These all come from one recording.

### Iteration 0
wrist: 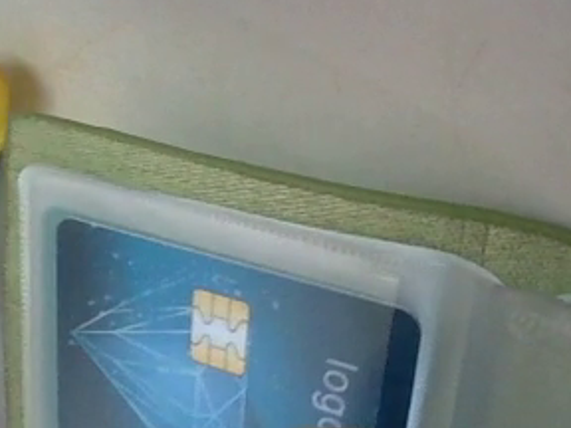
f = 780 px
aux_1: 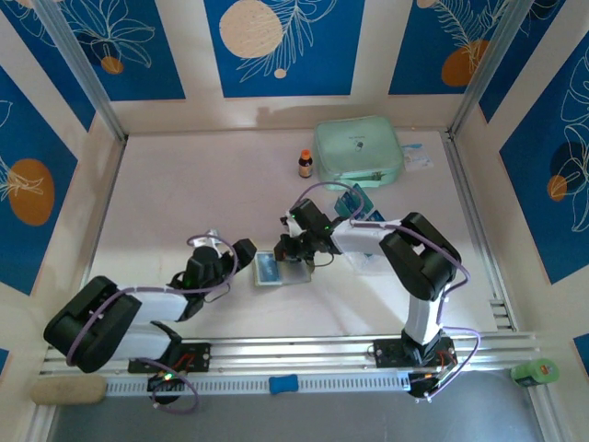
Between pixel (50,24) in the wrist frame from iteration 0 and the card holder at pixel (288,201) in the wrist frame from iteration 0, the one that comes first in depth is the card holder at pixel (288,201) in the wrist frame from iteration 0.

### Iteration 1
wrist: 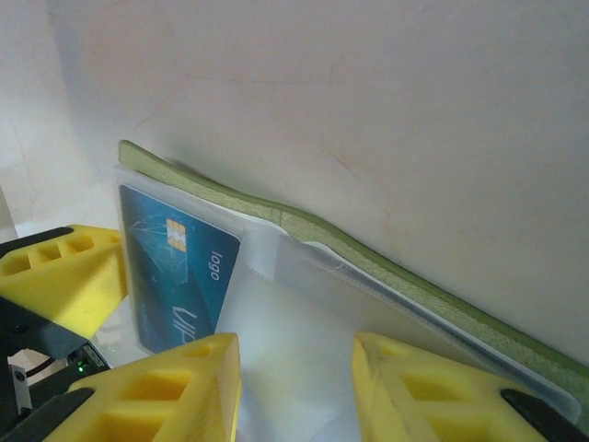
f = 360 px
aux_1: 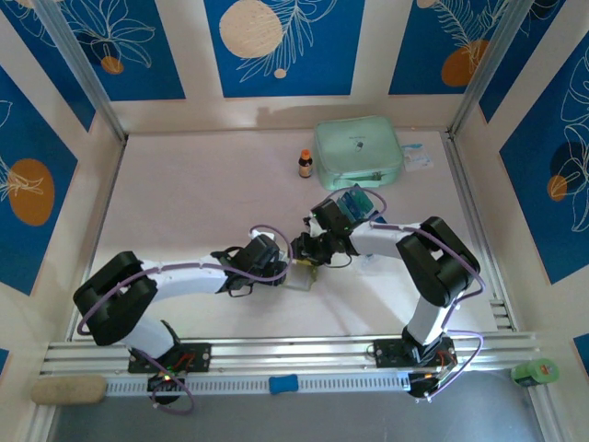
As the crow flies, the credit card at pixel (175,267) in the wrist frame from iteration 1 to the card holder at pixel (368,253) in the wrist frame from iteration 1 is 73 millimeters.
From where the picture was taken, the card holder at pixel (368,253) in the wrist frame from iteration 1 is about 92 millimeters away.
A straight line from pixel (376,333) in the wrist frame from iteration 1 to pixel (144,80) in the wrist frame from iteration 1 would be 131 millimeters long.
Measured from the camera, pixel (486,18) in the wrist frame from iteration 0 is 91 millimeters away.
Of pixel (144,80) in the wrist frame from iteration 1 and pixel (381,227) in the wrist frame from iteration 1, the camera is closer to pixel (381,227) in the wrist frame from iteration 1.
